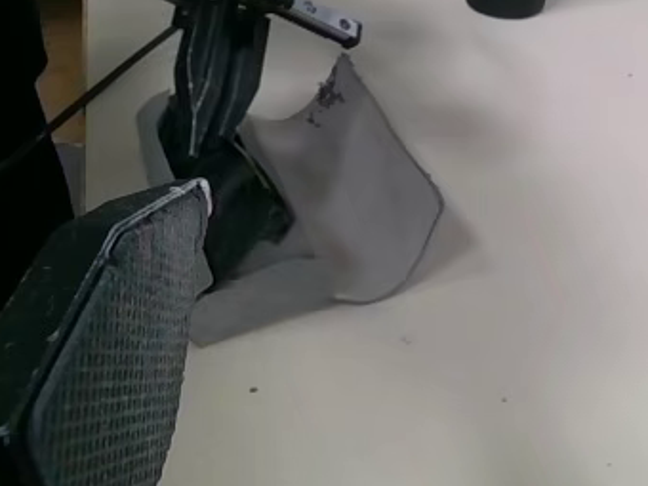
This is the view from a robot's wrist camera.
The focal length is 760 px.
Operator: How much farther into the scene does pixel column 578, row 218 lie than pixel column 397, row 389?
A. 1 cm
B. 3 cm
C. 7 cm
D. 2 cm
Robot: C
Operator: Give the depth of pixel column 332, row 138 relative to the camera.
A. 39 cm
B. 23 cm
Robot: A
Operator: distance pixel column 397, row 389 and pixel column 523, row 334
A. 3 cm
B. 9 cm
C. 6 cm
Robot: C
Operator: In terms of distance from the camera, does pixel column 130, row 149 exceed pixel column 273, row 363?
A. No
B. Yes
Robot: B
